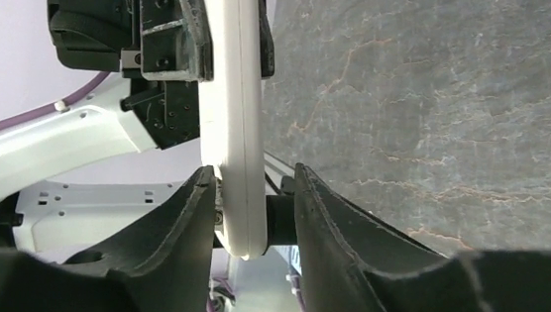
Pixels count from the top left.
| the spot at (55, 29) ↔ the spot at (262, 240) distance (millimeters) | 216 |
| the spot at (14, 1) ↔ the spot at (57, 143) distance (millimeters) | 430 |
| the spot at (197, 6) ↔ the spot at (393, 87) distance (millimeters) | 310 |
| estimated depth of the spot at (262, 240) (millimeters) | 153 |
| depth excess of the spot at (14, 1) over the spot at (66, 134) (millimeters) | 287 |
